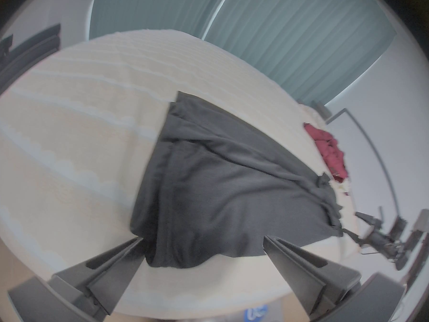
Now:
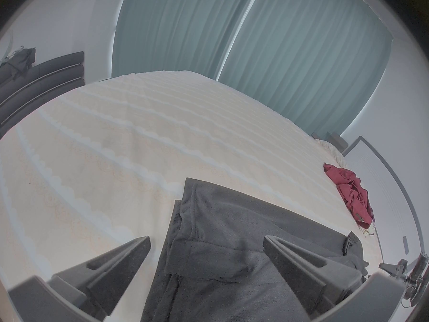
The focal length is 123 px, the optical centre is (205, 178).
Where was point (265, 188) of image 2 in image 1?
[243, 115]
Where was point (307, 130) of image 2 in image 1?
[293, 95]
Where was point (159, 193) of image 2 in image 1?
[156, 102]
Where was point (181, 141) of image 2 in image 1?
[171, 75]
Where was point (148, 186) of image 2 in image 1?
[147, 97]
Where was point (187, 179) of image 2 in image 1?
[179, 92]
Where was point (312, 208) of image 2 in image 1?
[287, 143]
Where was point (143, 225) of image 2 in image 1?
[145, 118]
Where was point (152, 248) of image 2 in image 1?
[152, 131]
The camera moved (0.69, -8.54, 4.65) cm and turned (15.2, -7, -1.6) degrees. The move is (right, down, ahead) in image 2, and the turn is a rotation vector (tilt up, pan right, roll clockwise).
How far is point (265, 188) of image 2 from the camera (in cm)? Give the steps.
Match in image 1: (243, 115)
Lens distortion: too large to triangulate
Depth by eye ~ 21.5 cm
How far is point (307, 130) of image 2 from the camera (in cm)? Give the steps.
Match in image 1: (293, 95)
Lens distortion: too large to triangulate
Depth by eye ~ 120.5 cm
